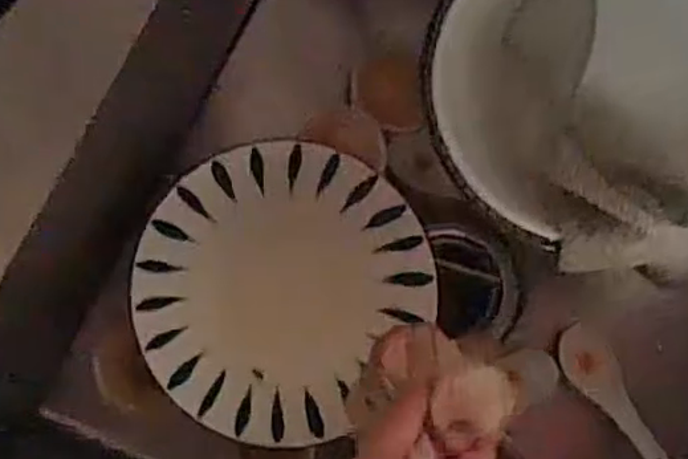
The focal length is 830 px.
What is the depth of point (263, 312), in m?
0.520
